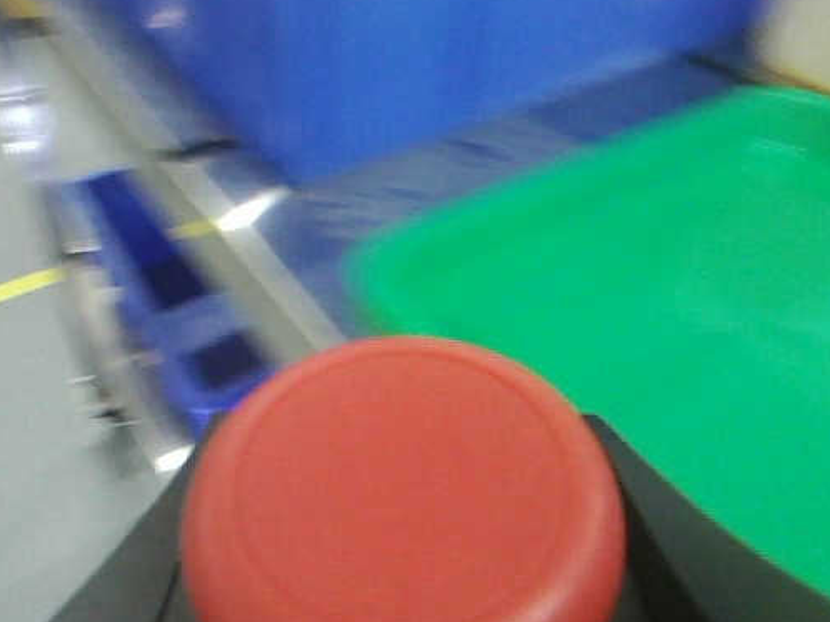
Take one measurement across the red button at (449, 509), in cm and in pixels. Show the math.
Real span ~ 4.3 cm
Endpoints: (185, 509), (620, 509)
Span in pixels = 620 - 185 = 435 px
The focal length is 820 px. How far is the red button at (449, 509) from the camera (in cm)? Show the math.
Distance from the camera = focal length * real span / span in pixels = 820 * 4.3 / 435 = 8.1 cm
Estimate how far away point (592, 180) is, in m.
0.438
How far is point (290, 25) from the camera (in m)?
0.413
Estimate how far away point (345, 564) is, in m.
0.074
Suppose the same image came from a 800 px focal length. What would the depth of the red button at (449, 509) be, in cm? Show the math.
Distance from the camera = focal length * real span / span in pixels = 800 * 4.3 / 435 = 7.9 cm
